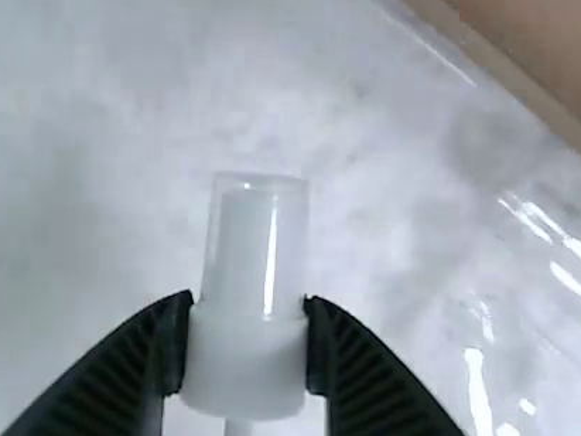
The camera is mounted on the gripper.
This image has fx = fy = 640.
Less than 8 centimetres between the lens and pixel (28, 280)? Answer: No
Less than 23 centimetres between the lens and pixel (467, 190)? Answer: Yes
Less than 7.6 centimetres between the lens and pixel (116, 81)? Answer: No
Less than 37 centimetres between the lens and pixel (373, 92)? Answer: Yes
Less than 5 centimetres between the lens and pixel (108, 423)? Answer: No
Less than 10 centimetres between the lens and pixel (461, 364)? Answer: No
